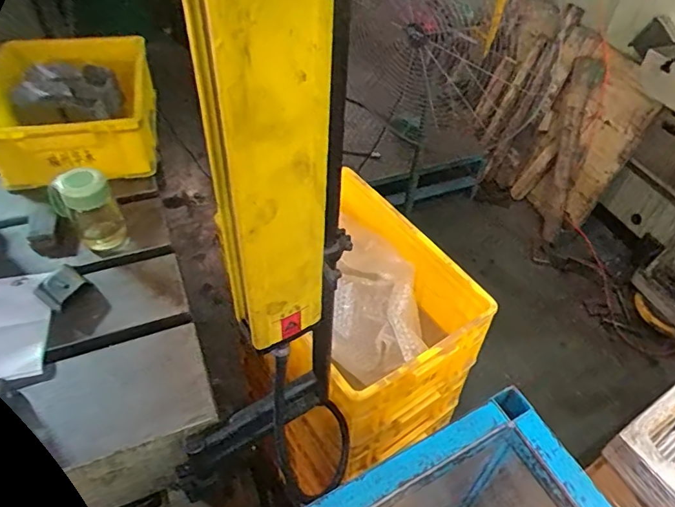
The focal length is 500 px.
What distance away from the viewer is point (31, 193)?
100.0cm

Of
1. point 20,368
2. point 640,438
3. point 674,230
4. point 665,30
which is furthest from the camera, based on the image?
point 674,230

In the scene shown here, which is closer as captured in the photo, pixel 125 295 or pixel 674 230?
pixel 125 295

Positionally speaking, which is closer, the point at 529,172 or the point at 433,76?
the point at 433,76

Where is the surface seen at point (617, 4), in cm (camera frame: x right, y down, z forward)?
(125.2, -111.3, 214.3)

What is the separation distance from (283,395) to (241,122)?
502mm

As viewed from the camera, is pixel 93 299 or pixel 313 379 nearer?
pixel 313 379

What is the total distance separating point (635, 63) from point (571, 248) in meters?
0.909

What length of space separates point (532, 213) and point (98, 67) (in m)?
2.155

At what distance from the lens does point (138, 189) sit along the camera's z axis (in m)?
0.962

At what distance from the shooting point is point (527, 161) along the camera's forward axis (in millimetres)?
2691

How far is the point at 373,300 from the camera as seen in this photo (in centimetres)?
105.2

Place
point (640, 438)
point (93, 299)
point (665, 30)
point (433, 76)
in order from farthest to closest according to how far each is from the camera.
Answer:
point (665, 30), point (433, 76), point (640, 438), point (93, 299)

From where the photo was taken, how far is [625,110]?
220.4 centimetres

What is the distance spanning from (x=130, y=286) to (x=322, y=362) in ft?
1.156

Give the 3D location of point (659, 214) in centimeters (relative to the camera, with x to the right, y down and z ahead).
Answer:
(152.8, -18.5, 226.2)

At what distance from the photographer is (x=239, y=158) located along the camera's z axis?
1.038ft

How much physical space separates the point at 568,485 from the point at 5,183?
1.065 meters

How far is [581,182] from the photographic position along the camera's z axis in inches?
97.11

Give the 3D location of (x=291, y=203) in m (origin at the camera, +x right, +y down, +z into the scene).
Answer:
(-0.032, -0.036, 0.365)

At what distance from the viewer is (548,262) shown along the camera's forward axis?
247.0 centimetres

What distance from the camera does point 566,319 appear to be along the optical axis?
7.469ft

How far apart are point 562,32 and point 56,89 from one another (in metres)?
2.238
